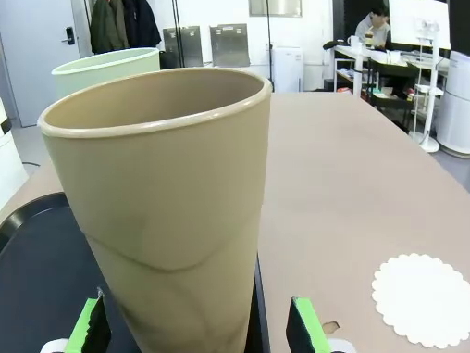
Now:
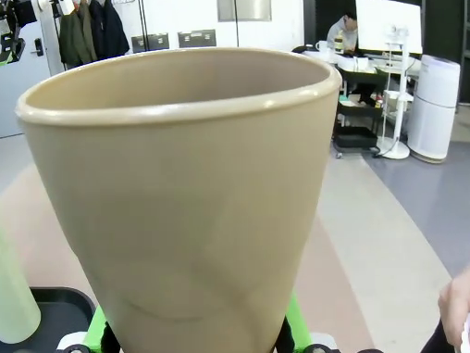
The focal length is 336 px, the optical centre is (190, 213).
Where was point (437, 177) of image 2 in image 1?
[465, 172]
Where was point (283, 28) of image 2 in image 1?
[313, 24]
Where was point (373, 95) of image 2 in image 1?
[405, 89]
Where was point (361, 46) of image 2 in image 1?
[394, 40]
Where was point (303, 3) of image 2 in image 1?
[333, 0]
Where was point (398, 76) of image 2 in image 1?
[428, 71]
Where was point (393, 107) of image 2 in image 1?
[423, 101]
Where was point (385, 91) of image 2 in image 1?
[416, 85]
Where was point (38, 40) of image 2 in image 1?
[69, 29]
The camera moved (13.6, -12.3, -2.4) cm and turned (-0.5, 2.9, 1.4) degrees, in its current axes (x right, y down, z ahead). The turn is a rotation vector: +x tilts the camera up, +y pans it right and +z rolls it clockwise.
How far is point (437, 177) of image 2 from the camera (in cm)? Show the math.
Same point in image 1: (465, 172)
Lens distortion: too large to triangulate
Depth: about 206.7 cm
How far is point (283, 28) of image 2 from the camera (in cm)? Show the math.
Same point in image 1: (313, 24)
Lens distortion: too large to triangulate
Depth: about 337.1 cm
